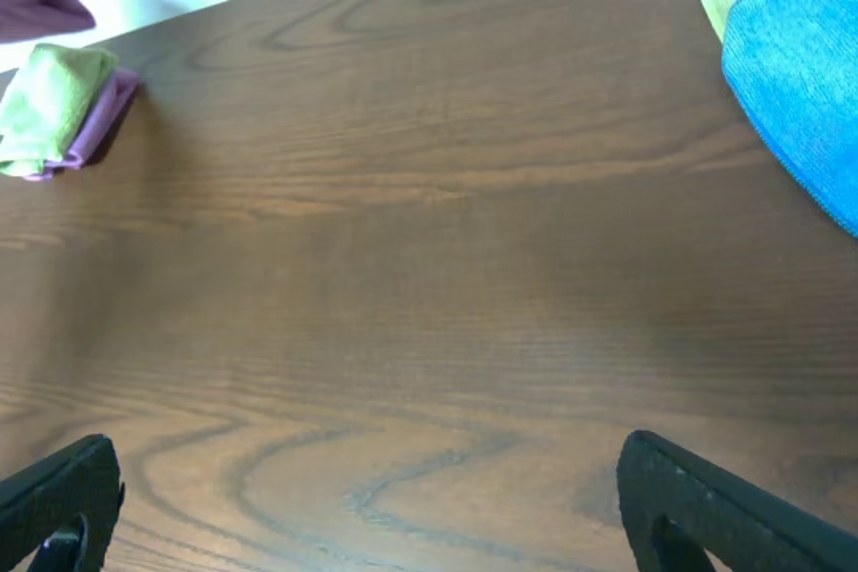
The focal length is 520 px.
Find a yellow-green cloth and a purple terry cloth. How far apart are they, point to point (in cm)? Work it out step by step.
Yellow-green cloth: pixel (56, 85), depth ≈ 59.9 cm
Purple terry cloth: pixel (113, 100), depth ≈ 62.4 cm
Offset in the image plane ≈ 5.6 cm
Depth offset = 62.4 - 59.9 = 2.5 cm
Total distance = sqrt(offset in the image plane^2 + depth offset^2) = sqrt(5.6^2 + 2.5^2) = 6.1 cm
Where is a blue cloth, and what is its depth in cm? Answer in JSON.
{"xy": [798, 46], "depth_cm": 33.2}
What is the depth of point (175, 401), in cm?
41.3
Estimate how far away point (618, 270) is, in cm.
32.8
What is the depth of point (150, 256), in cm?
49.9
